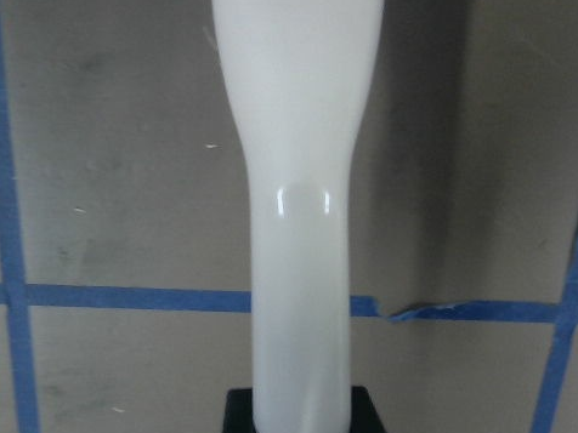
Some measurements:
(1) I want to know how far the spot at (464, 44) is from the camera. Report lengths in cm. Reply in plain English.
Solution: Estimated at 21.3 cm.
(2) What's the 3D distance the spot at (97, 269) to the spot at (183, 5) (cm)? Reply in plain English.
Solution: I get 11.1 cm.
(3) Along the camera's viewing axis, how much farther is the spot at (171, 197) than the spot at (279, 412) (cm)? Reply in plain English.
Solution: Just about 9.4 cm.
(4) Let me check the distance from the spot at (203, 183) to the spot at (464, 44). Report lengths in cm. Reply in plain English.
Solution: Best guess: 11.1 cm.
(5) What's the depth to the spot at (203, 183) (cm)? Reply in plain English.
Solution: It's roughly 22.2 cm from the lens.
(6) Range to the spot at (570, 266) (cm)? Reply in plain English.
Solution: 24.5 cm.
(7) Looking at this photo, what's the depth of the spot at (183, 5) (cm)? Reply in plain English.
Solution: 20.1 cm.
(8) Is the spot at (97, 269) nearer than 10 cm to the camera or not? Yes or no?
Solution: no
